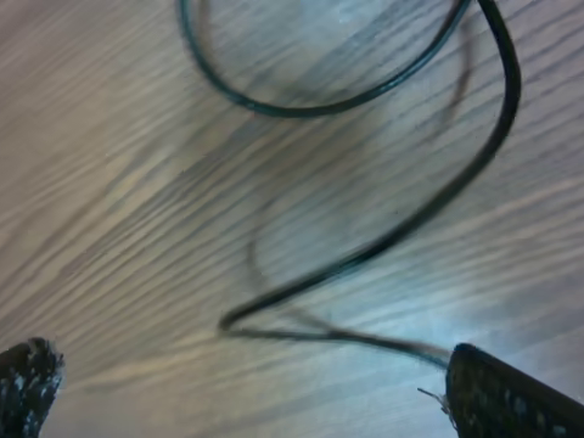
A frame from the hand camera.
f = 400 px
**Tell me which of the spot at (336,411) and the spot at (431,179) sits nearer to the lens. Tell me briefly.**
Going with the spot at (431,179).

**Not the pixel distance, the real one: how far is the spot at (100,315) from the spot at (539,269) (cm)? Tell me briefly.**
Around 26.8 centimeters.

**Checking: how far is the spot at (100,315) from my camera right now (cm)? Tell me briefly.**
25.5 centimeters or so.

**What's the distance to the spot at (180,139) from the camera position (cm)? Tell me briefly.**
Looks like 21.5 centimeters.

